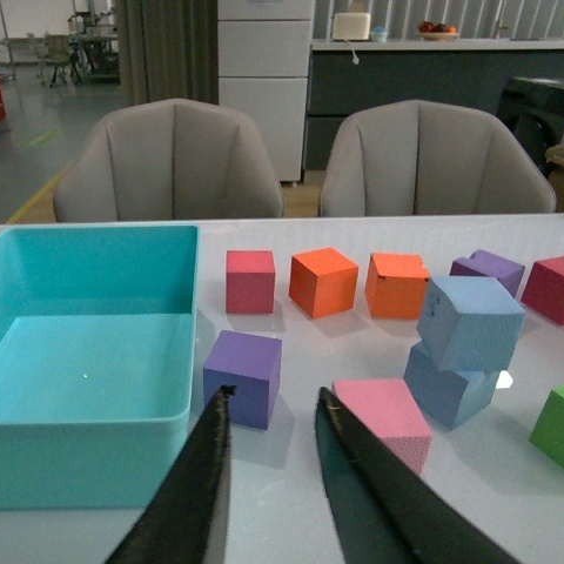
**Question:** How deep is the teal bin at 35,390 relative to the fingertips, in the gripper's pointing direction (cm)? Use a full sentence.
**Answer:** Along the tool axis, the teal bin sits beyond the tool tip by 27.8 cm.

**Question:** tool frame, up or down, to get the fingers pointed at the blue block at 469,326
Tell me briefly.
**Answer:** It's down.

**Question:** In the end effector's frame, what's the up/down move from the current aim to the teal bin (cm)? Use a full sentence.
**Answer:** From the hand camera's perspective, the teal bin is offset from the gripper centerline by 25.4 cm down.

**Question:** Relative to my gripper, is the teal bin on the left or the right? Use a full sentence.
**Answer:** In this image, the teal bin sits on the gripper's left.

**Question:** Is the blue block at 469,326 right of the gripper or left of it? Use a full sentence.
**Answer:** Relative to the end effector, the blue block at 469,326 falls on the right.

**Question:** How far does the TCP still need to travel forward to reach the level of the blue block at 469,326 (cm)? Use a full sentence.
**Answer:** The fingertips would draw even with the blue block at 469,326 after a forward move of 22.6 cm.

